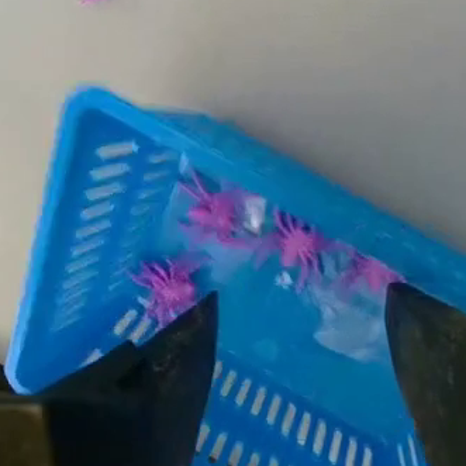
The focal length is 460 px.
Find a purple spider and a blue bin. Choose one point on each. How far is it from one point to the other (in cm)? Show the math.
Purple spider: pixel (299, 242), depth ≈ 17.1 cm
Blue bin: pixel (306, 416), depth ≈ 19.8 cm
Gap across the image ≈ 7.7 cm
Depth gap = 19.8 − 17.1 = 2.7 cm
Total distance = √(gap across the image² + depth gap²) = √(7.7² + 2.7²) = 8.2 cm
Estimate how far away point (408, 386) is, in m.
0.09
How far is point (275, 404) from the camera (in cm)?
19.7
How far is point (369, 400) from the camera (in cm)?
19.2
